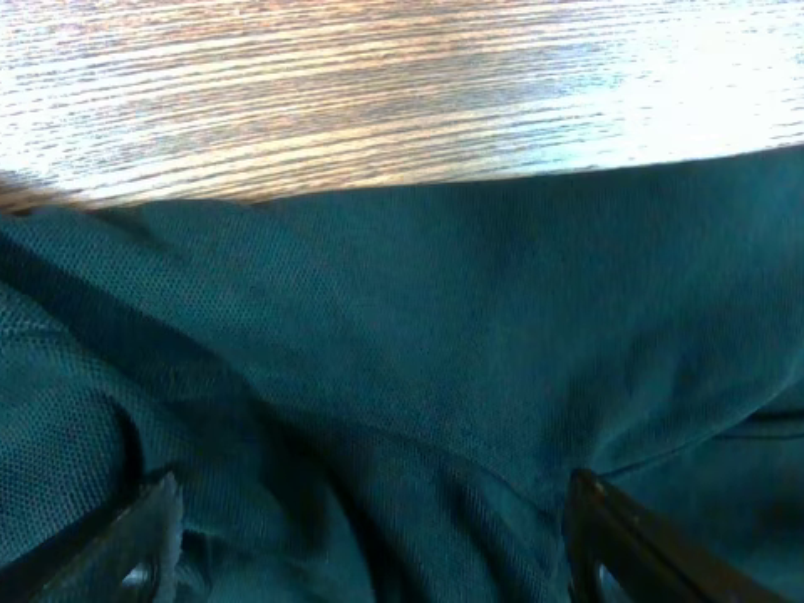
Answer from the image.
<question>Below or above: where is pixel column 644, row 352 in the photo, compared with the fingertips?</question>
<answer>Pixel column 644, row 352 appears above the fingertips in the photo.</answer>
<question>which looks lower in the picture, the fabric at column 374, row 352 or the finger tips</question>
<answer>The finger tips are lower in the picture.</answer>
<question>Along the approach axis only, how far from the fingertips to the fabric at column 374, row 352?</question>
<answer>Around 50 mm forward.</answer>
